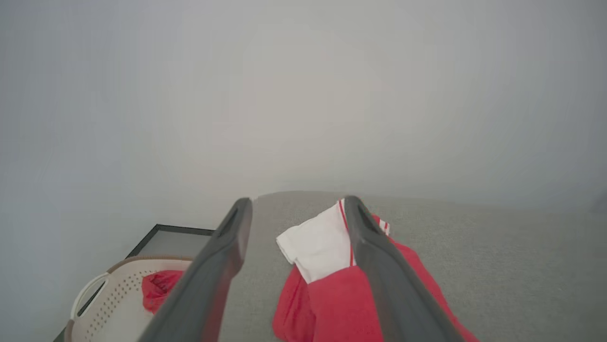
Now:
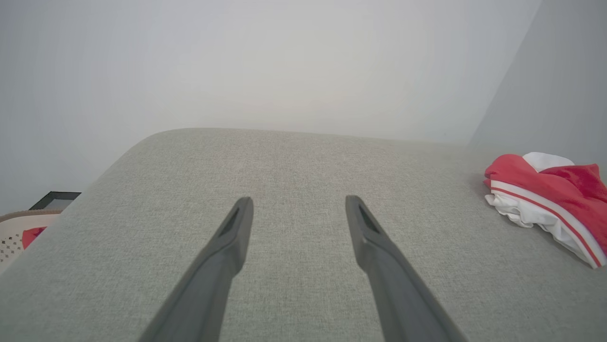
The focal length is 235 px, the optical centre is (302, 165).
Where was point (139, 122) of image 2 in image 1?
[244, 173]
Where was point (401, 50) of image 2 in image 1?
[541, 111]
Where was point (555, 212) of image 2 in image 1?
out of view
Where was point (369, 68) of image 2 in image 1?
[496, 130]
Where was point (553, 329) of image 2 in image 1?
out of view
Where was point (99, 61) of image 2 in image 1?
[217, 121]
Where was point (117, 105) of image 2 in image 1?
[228, 158]
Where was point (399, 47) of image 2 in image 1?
[538, 107]
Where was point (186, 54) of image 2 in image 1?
[296, 117]
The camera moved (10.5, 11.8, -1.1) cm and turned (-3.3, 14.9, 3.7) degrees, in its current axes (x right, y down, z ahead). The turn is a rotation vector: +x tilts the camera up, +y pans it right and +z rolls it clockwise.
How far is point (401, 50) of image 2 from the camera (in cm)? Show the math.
Same point in image 1: (541, 111)
Lens distortion: too large to triangulate
Estimated depth ≈ 58.0 cm
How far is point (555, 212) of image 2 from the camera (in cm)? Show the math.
Same point in image 1: out of view, so can't triangulate
Estimated depth ≈ 26.5 cm
